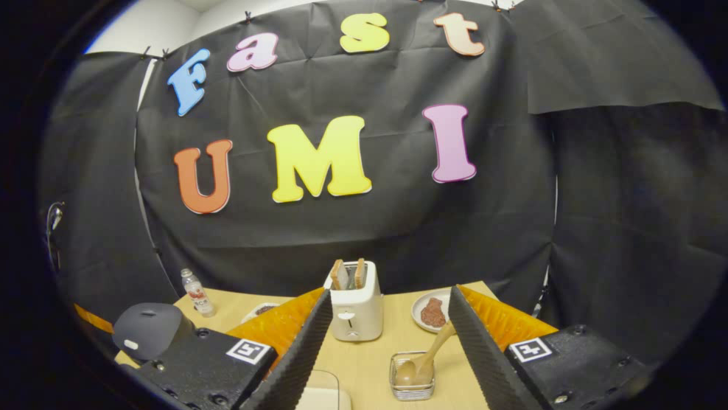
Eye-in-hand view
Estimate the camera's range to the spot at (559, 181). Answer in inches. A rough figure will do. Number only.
28
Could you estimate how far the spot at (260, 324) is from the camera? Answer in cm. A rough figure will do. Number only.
9
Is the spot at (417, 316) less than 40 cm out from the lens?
no
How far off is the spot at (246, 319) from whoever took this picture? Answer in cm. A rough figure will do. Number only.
60
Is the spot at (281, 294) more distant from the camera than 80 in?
no
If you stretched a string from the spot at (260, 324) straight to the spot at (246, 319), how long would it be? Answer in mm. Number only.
687
